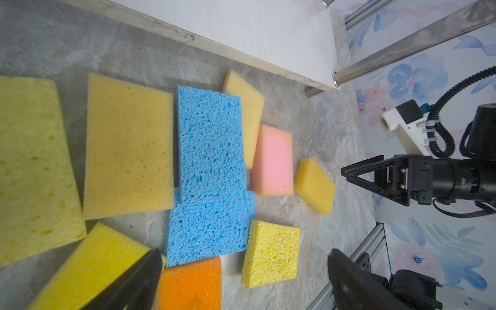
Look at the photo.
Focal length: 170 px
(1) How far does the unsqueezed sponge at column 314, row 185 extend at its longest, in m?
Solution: 0.120
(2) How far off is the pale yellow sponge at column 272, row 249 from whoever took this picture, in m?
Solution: 0.255
